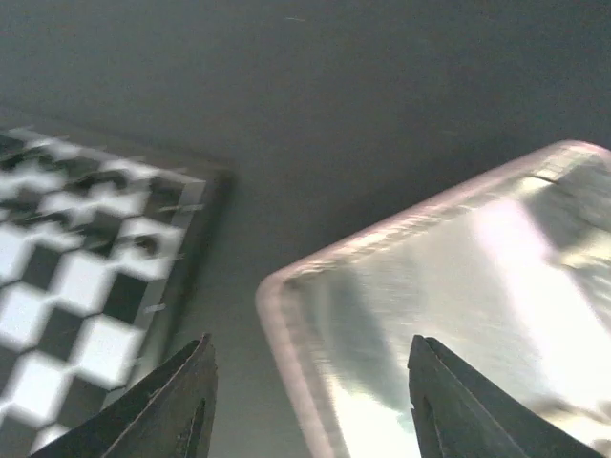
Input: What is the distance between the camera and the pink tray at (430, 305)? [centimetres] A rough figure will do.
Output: I'd say 21 centimetres.
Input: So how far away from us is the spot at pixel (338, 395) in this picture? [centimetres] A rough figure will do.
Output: That's 20 centimetres.
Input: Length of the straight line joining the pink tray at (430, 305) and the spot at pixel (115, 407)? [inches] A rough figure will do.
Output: I'd say 7 inches.
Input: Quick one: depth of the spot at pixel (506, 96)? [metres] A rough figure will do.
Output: Around 0.23 metres.
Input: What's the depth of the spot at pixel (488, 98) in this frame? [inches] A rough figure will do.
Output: Approximately 9 inches.
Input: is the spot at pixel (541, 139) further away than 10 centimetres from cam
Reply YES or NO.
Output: YES
